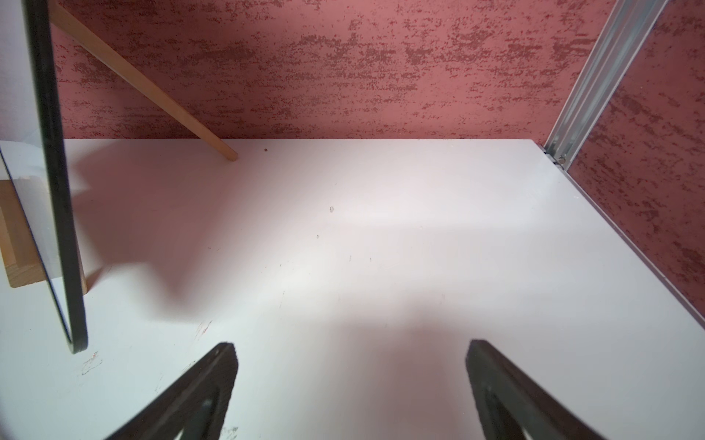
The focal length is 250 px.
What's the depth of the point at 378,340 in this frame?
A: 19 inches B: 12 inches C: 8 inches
C
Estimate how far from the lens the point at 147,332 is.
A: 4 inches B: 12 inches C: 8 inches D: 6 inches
C
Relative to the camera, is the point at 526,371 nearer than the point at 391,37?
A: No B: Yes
B
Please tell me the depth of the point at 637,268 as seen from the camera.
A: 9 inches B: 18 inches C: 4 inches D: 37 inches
A
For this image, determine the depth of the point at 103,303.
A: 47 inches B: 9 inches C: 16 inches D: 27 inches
B
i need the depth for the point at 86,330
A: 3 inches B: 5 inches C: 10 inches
B
